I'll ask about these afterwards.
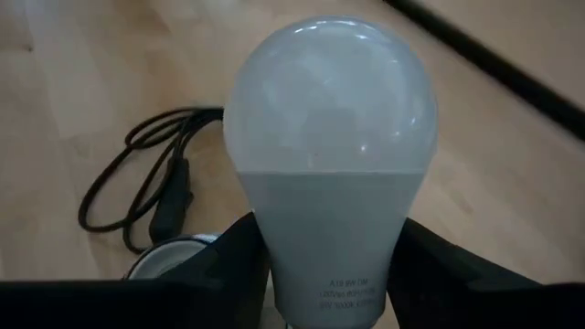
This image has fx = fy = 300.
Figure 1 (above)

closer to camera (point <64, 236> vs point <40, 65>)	Point <64, 236>.
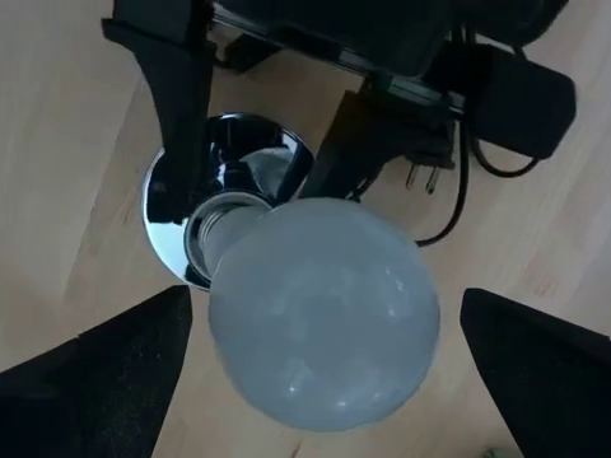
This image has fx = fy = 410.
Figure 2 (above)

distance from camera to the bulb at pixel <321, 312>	3.5 inches.
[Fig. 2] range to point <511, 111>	4.8 inches.
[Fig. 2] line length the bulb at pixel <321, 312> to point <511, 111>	3.2 inches.
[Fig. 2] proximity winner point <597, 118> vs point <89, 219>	Point <89, 219>.
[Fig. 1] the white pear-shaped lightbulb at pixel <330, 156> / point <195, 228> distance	6.5 inches.
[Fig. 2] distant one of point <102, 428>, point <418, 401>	Point <418, 401>.
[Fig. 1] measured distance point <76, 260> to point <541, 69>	22.3 inches.
